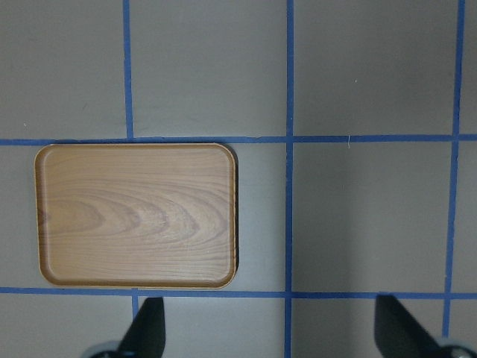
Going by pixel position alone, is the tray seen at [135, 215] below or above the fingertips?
above

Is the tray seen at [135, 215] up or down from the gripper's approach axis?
down

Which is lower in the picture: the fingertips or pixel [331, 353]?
pixel [331, 353]

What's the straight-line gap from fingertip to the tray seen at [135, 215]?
414 millimetres

